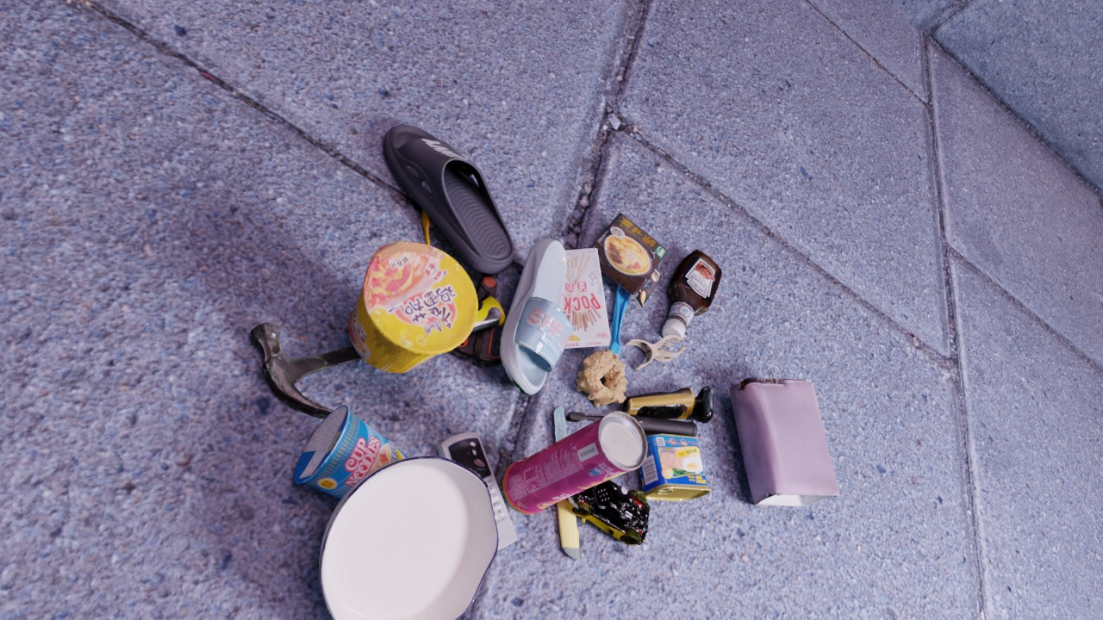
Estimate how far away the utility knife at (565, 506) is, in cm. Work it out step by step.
Edges: (556, 408), (571, 558)
True size parallel to the image plane ≈ 20.3 cm
Size in pixels = √((571 − 556)² + (558 − 408)²) = 151 px
Focal length ≈ 790 px
Distance from the camera = focal length × true size ÷ size in pixels = 790 × 20.3 ÷ 151 = 106.2 cm
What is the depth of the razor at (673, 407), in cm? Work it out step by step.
Edges: (622, 409), (712, 402)
True size parallel to the image plane ≈ 13.8 cm
Size in pixels = √((712 − 622)² + (409 − 402)²) = 90 px
Distance from the camera = focal length × true size ÷ size in pixels = 790 × 13.8 ÷ 90 = 121.1 cm
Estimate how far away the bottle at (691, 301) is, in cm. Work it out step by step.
Edges: (708, 256), (667, 339)
True size parallel to the image plane ≈ 15.8 cm
Size in pixels = √((708 − 667)² + (339 − 256)²) = 93 px
Distance from the camera = focal length × true size ÷ size in pixels = 790 × 15.8 ÷ 93 = 134.2 cm
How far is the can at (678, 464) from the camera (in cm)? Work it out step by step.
Edges: (639, 476), (705, 477)
True size parallel to the image plane ≈ 9.7 cm
Size in pixels = √((705 − 639)² + (477 − 476)²) = 66 px
Distance from the camera = focal length × true size ÷ size in pixels = 790 × 9.7 ÷ 66 = 116.1 cm
